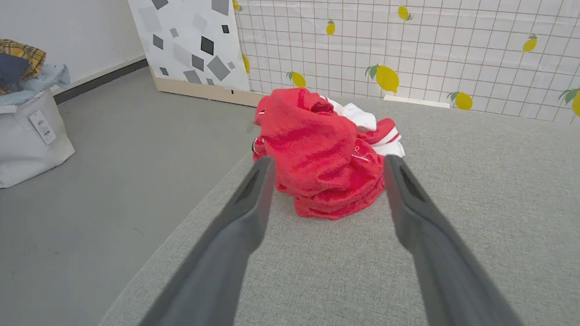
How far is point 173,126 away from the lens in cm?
124.9

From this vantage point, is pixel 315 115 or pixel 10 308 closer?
pixel 315 115

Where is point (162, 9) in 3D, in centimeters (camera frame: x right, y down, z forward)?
(-52.1, -63.2, 117.1)

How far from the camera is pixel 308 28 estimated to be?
962mm

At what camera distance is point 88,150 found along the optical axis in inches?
45.85

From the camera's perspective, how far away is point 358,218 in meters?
0.277

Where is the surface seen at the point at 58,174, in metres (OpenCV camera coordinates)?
(-0.817, 0.039, 1.065)

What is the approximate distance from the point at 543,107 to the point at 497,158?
28.35 inches

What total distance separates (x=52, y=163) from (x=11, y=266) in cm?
41.0

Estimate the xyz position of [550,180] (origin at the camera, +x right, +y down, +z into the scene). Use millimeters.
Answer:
(285, 20, 281)

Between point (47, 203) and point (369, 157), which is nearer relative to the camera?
point (369, 157)

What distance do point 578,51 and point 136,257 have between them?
1.292 m

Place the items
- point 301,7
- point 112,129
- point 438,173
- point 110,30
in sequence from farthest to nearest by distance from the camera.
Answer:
point 110,30 > point 112,129 > point 301,7 > point 438,173

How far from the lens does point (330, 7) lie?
0.888 m

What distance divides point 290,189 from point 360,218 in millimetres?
74

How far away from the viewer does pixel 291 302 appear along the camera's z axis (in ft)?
0.750

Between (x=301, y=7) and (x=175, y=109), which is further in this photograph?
(x=175, y=109)

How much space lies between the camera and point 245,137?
112.6 cm

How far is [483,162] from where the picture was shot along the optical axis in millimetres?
316

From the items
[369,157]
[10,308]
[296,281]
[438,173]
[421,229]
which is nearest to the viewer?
[421,229]

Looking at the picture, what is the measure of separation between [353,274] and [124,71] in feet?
6.320

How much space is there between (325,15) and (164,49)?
78.6cm

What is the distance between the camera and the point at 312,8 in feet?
3.003
